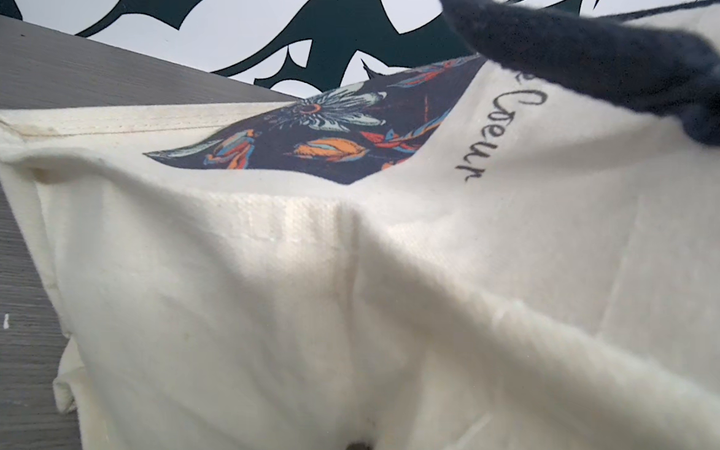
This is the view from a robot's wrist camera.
### Need to know if point x=51, y=18 is further from the camera than point x=538, y=267.
yes

### What distance is point x=665, y=96 from the camera at in cm? A rough figure will do. Say it as you would aloud.
seven centimetres

### Is point x=339, y=345 less than 16 centimetres away from where the picture was taken?
yes

